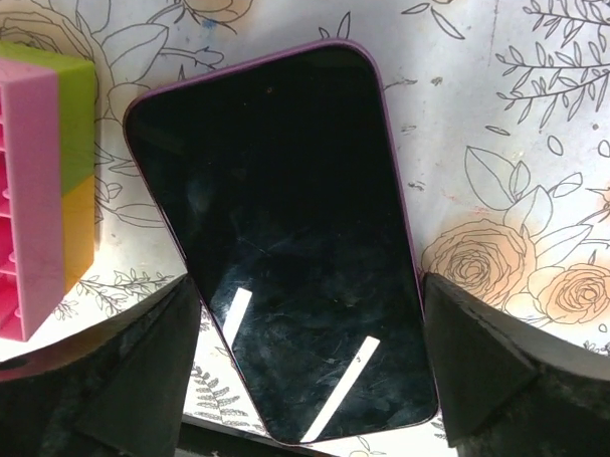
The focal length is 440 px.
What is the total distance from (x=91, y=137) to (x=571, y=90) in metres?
0.136

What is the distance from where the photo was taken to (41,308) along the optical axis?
11.2cm

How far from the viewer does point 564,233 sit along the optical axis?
14.1 centimetres

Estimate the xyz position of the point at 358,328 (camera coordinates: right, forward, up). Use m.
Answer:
(0.018, 0.149, -0.034)

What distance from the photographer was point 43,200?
103mm

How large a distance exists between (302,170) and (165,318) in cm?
5.4

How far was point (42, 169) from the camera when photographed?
100mm

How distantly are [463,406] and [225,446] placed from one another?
12.6 cm

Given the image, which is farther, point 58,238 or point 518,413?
point 58,238

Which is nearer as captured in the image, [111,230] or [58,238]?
[58,238]

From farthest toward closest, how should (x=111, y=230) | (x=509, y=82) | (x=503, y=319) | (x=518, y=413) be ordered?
(x=111, y=230) > (x=509, y=82) > (x=503, y=319) > (x=518, y=413)

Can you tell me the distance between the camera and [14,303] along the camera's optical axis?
114mm

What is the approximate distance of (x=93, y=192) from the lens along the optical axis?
13.1 centimetres

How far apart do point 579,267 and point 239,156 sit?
121 mm

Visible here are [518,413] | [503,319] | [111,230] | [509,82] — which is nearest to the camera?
[518,413]

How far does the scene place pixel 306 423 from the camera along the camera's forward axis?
17.3cm

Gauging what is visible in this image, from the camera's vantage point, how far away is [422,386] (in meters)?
0.161

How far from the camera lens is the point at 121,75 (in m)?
0.121

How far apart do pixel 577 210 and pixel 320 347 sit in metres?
0.097

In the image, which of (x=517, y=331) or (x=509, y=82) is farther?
(x=509, y=82)

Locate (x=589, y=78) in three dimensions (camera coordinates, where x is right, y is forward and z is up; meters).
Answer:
(0.080, 0.119, 0.042)

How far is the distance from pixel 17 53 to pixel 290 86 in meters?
0.066

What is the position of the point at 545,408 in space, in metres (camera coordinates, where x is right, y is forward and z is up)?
(0.038, 0.068, -0.029)
